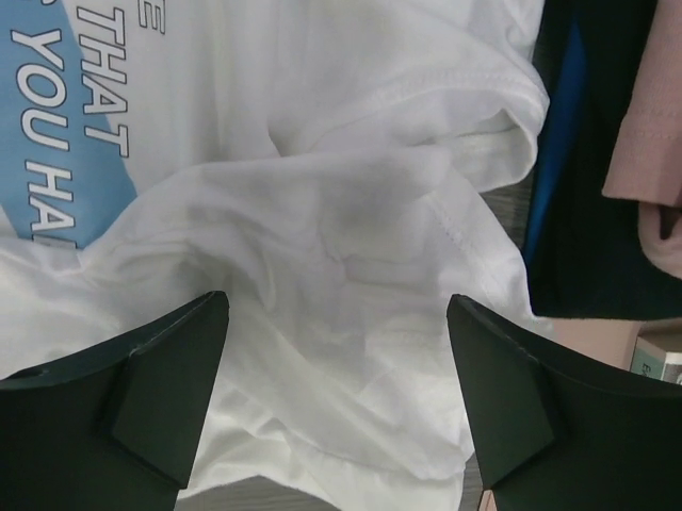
viewer distance to the black garment seen at (575, 213): 161 mm
3D dist the spot at (274, 266) to the black garment seen at (575, 213): 117 mm
range the spot at (394, 287) to the spot at (206, 216): 76 mm
